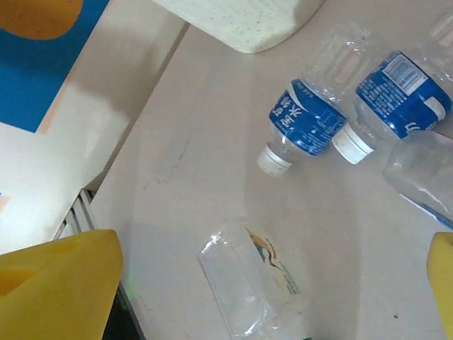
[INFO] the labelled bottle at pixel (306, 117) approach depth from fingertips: 8.5 in.
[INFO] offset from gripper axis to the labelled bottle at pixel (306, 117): 1.1 in to the right, 2.7 in down.
